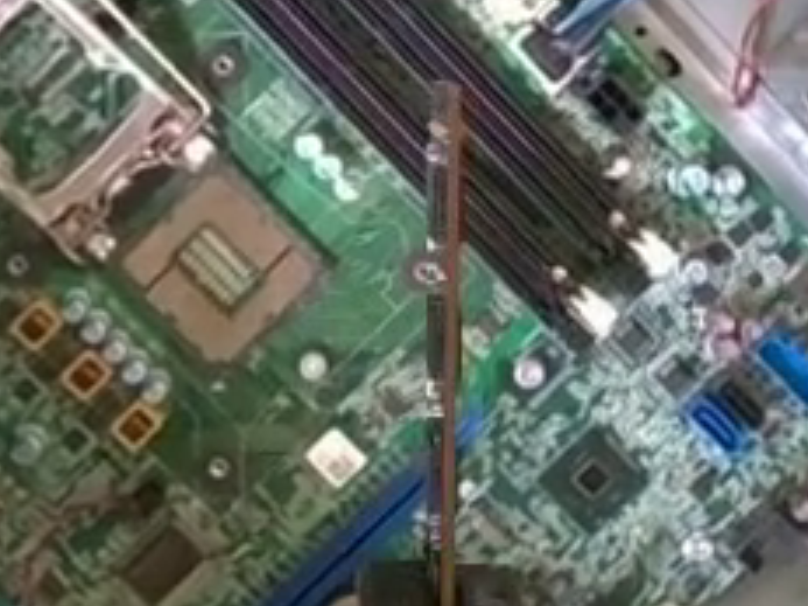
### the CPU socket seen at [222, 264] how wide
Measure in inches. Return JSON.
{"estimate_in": 1.5}

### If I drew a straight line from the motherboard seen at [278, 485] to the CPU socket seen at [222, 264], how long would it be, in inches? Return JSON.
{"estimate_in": 2.4}

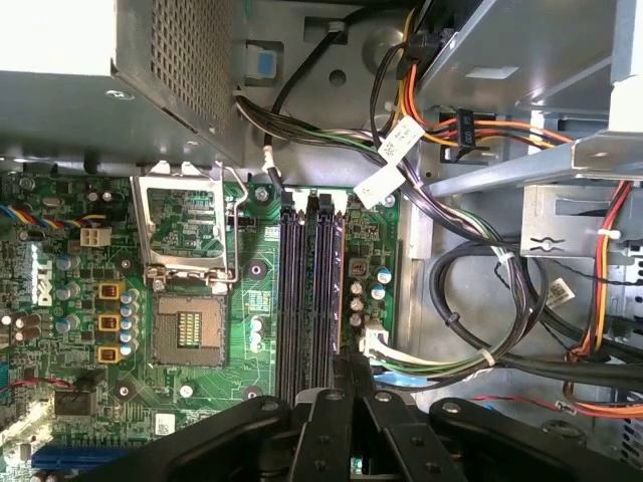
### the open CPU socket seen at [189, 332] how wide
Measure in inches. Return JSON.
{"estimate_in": 1.6}

